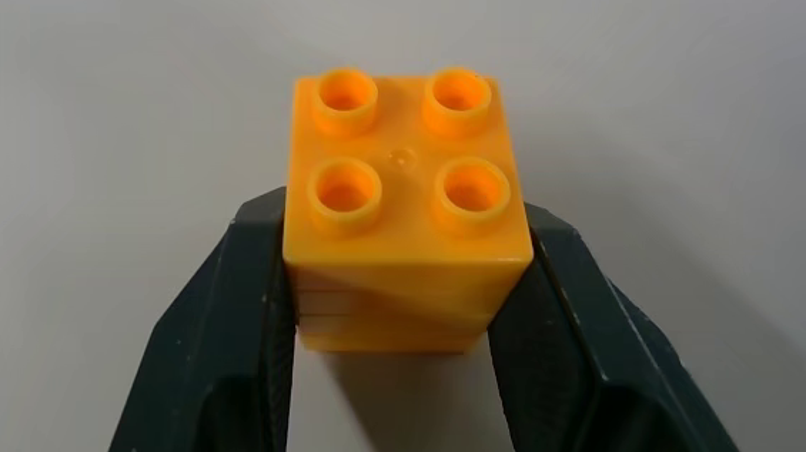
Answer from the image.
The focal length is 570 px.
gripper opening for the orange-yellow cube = 0.031m
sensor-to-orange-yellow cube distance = 0.070m
